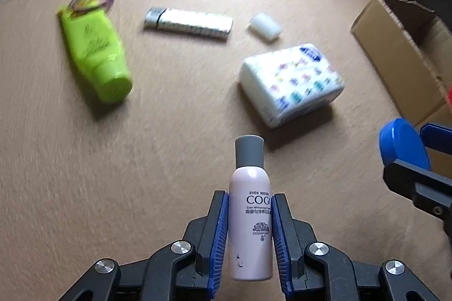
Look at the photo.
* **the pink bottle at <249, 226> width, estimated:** 0.02 m
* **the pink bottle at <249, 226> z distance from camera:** 0.11 m
